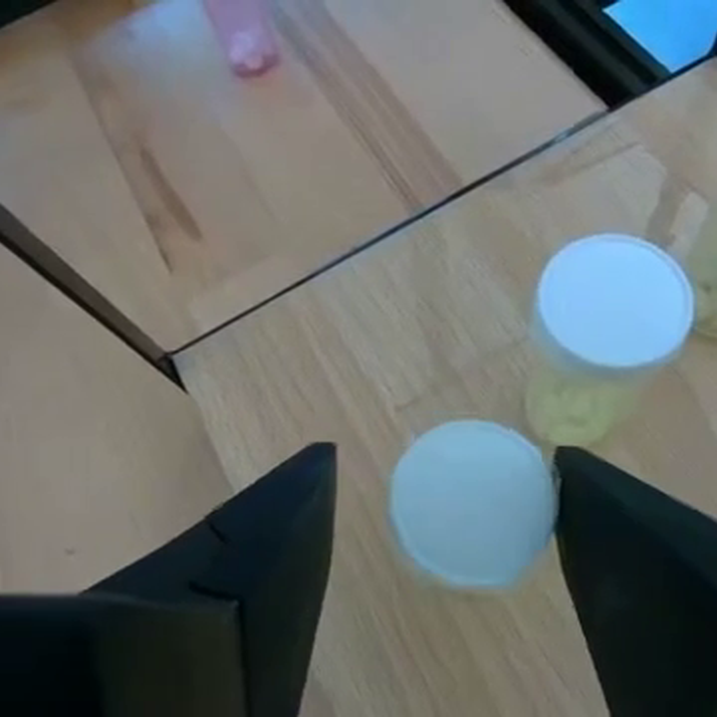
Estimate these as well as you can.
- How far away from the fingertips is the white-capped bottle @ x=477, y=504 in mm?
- 11 mm.
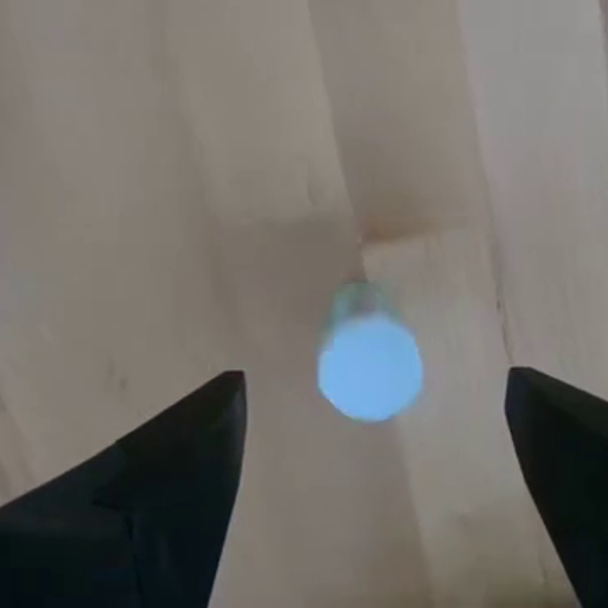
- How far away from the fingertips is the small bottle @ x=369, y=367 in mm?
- 24 mm.
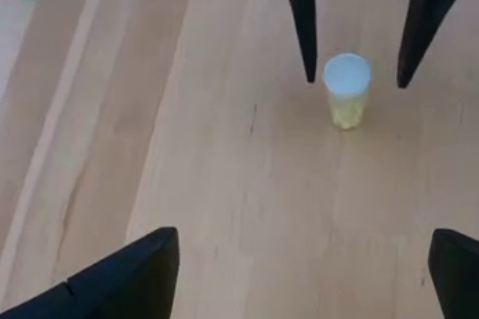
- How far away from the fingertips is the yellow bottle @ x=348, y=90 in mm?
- 162 mm.
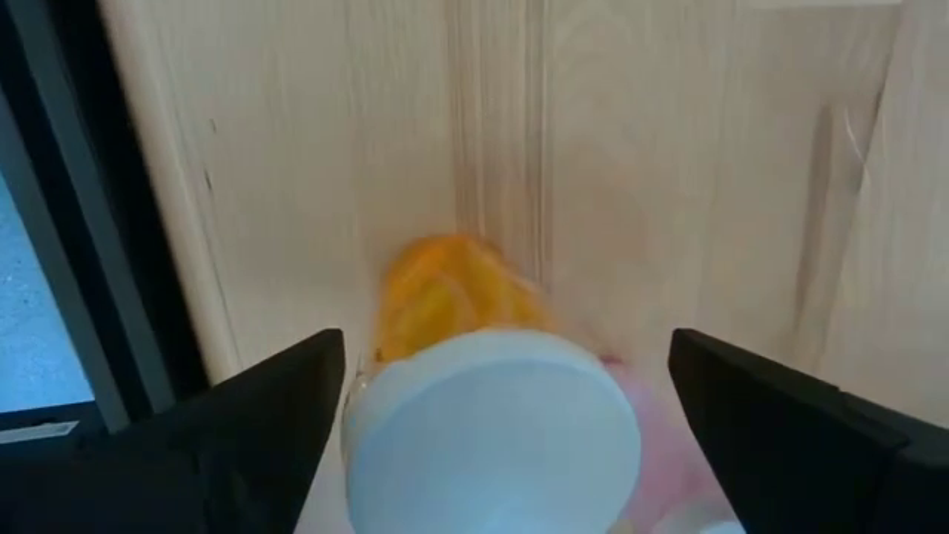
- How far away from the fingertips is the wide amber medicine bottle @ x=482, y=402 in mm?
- 45 mm.
